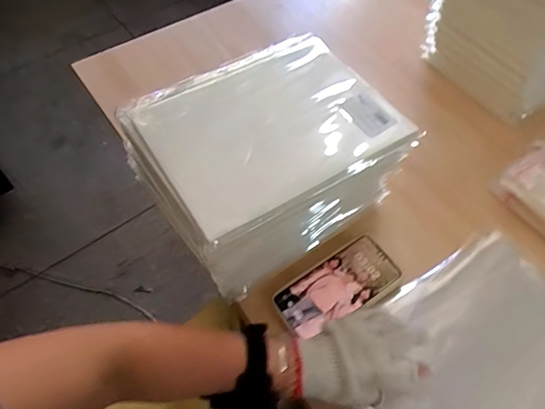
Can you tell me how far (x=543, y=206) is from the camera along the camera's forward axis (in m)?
0.636

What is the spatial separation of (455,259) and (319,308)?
0.694 ft

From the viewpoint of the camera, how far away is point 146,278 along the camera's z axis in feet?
4.959

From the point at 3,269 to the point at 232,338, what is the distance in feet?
4.463

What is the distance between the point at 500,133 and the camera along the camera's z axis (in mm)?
752

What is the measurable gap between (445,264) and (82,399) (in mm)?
470

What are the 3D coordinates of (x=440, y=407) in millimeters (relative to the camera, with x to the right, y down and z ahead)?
(192, 232, 520)

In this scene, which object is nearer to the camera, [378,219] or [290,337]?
[290,337]

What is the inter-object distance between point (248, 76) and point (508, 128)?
18.24 inches

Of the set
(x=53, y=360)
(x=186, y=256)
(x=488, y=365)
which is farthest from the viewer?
(x=186, y=256)

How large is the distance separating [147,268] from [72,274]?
0.815ft

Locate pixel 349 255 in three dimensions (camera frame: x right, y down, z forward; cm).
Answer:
(10.4, 6.9, 61.2)

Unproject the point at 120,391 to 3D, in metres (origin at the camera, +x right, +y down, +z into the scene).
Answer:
(-0.133, 0.163, 0.398)

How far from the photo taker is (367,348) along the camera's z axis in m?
0.479

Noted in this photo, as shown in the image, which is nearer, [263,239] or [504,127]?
[263,239]

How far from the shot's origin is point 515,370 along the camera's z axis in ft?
1.788

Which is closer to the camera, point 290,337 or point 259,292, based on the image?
point 290,337

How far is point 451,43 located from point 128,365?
2.371 feet

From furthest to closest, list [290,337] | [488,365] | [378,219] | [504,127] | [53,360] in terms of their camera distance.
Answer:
[504,127] > [378,219] > [488,365] > [290,337] > [53,360]

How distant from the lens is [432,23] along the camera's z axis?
30.73 inches

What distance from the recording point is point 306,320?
56.6 centimetres

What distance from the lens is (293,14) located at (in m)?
1.049

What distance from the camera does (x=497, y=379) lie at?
540mm
